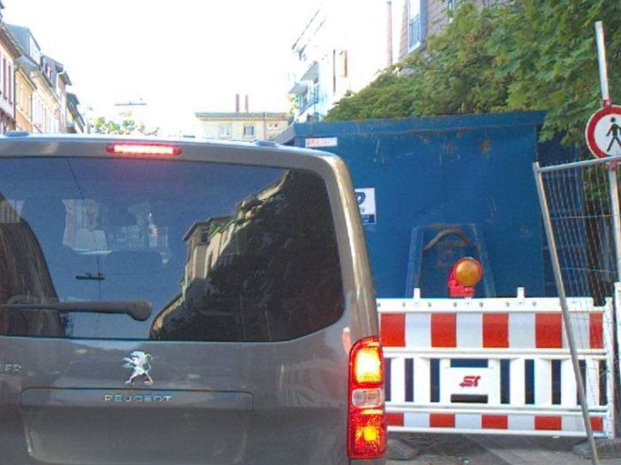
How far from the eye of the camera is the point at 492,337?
10.8m

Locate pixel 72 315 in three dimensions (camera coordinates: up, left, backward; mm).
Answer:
(-266, 796, -4732)

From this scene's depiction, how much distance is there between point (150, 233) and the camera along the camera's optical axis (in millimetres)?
4821

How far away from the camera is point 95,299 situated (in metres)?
4.77

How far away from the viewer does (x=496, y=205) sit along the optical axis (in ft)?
41.2

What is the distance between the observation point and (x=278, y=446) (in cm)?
482

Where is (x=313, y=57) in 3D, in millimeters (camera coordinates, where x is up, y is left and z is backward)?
(9281, -168, -79423)

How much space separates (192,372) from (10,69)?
65.9 meters

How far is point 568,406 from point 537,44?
322cm

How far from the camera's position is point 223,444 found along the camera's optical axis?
478 cm

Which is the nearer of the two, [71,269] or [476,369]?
[71,269]

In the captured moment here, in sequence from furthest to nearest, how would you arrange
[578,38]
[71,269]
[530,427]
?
1. [578,38]
2. [530,427]
3. [71,269]

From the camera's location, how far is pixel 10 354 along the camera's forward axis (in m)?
4.69

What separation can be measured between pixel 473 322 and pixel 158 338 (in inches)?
252

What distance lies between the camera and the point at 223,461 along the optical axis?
15.8ft

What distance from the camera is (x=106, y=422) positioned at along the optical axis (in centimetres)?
475

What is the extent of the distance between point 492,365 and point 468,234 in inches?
45.9

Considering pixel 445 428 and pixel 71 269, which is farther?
pixel 445 428

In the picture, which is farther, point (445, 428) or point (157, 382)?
point (445, 428)

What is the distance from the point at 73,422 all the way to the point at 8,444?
0.74ft

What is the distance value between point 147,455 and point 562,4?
7.43 metres

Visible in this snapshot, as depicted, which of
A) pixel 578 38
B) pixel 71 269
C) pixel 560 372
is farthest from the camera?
pixel 560 372

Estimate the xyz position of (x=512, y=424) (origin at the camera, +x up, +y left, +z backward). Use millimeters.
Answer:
(-1373, -1513, -10732)
